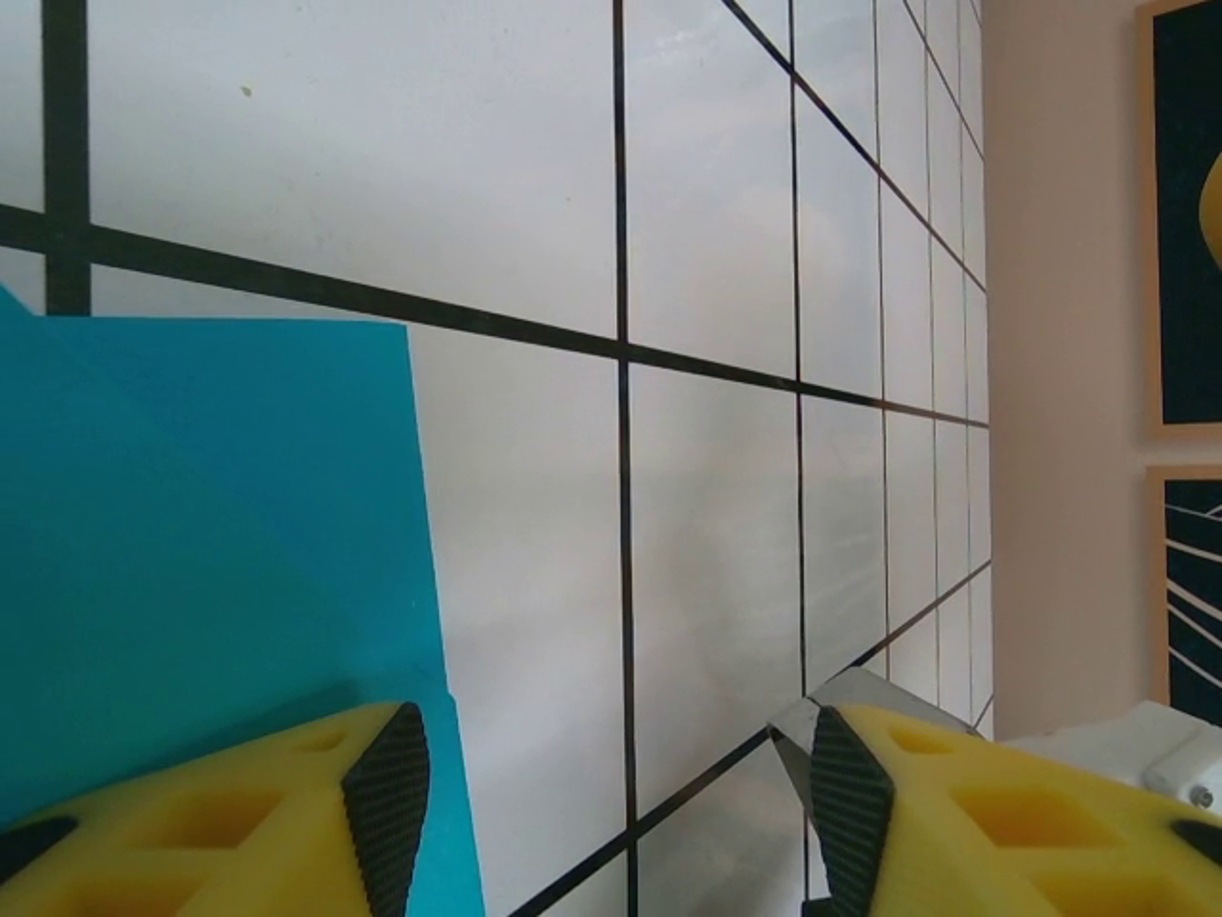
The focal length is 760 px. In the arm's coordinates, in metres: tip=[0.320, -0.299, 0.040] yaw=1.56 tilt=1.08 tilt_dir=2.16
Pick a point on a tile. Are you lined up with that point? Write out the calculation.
Tile: at (715, 457)
Where the gripper would land if it went straight down: (432, 701)
Offset right in the picture ≈ 0.093 m
Offset up in the picture ≈ 0.042 m
Picture right, in the arm's axes = (cos(yaw), sin(yaw)) = (cos(1.56), sin(1.56)) = (0.011, 1.000)
Picture up, in the arm's axes = (-sin(yaw), cos(yaw)) = (-1.000, 0.011)
Move = offset right · picture right + offset up · picture up = 0.093 · (0.011, 1.000) + 0.042 · (-1.000, 0.011) = (-0.041, 0.093) m
New position = tip + move = (0.320, -0.299) + (-0.041, 0.093) = (0.279, -0.206) m
Distance to move = √((-0.041)² + 0.093²) = 0.102 m
Lined up (within 0.02 m)? 0.102 ≥ 0.02, so no
